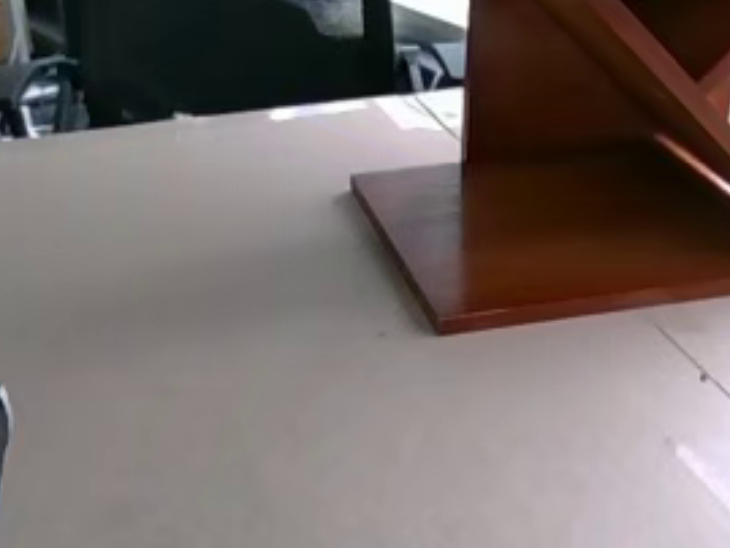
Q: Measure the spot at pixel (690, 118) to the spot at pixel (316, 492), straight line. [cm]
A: 24.1 centimetres
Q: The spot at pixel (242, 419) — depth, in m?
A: 0.398 metres
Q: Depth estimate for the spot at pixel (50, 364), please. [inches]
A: 17.0 inches
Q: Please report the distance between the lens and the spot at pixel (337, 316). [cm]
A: 46.7 centimetres
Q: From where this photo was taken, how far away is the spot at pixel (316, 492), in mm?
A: 362 millimetres
